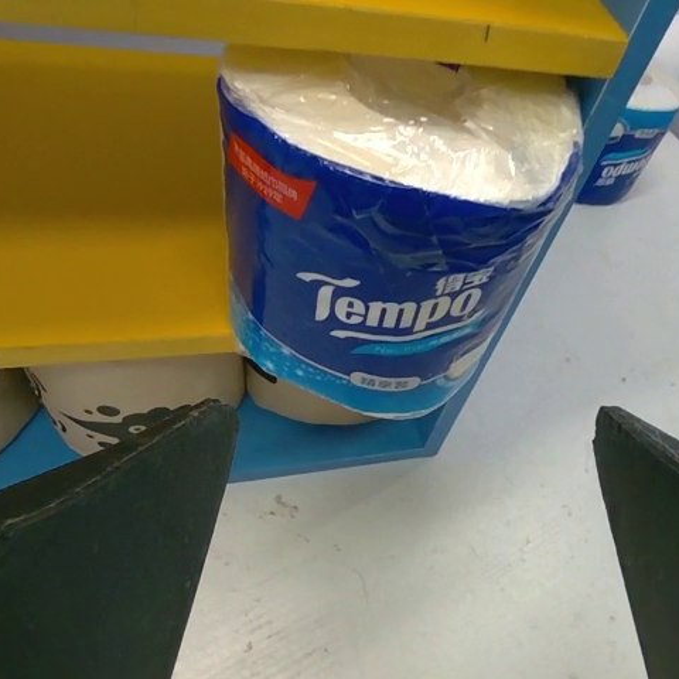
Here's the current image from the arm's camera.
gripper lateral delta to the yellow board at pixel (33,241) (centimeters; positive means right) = -16
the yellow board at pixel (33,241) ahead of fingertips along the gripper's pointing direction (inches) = 4
